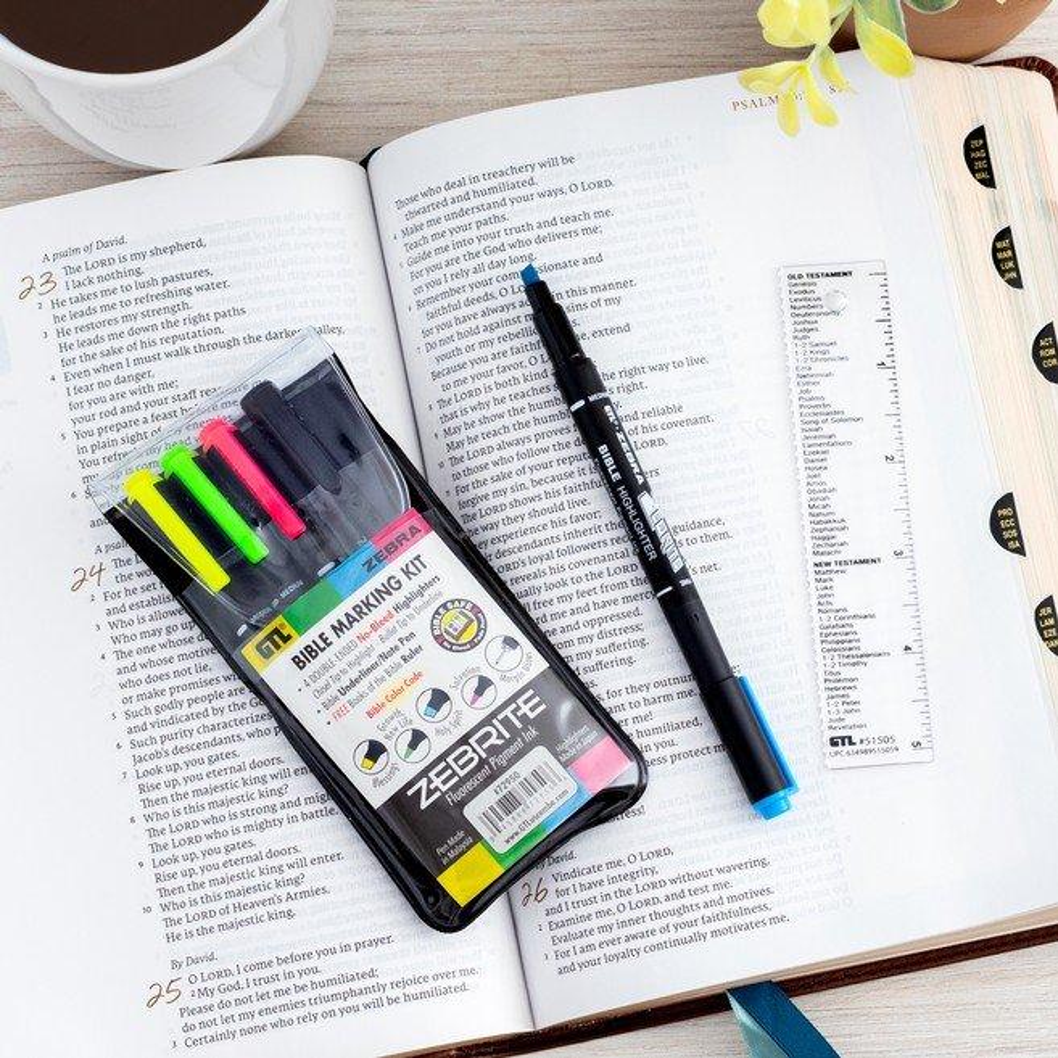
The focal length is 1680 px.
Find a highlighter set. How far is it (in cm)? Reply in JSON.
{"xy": [371, 632], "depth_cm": 44.4}
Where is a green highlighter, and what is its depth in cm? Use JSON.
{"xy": [213, 501], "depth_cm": 43.9}
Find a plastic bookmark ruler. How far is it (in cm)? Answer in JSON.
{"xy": [857, 512], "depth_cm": 46.0}
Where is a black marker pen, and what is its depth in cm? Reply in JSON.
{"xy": [662, 559], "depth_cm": 45.0}
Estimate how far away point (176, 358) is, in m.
0.460
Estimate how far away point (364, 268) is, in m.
0.467
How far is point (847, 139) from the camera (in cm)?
46.7
